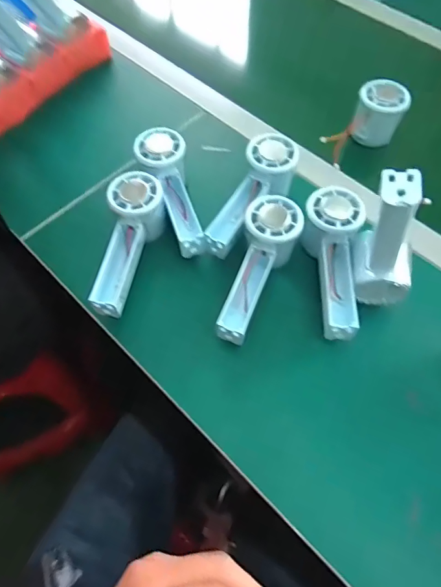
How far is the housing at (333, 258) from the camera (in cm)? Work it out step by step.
Endpoints: (336, 186), (327, 339)
Actual size ≈ 15.4 cm
Size in pixels = √((336 − 327)² + (339 − 186)²) = 153 px
Focal length ≈ 400 px
Depth = focal length × actual size ÷ size in pixels = 400 × 15.4 ÷ 153 = 40.3 cm
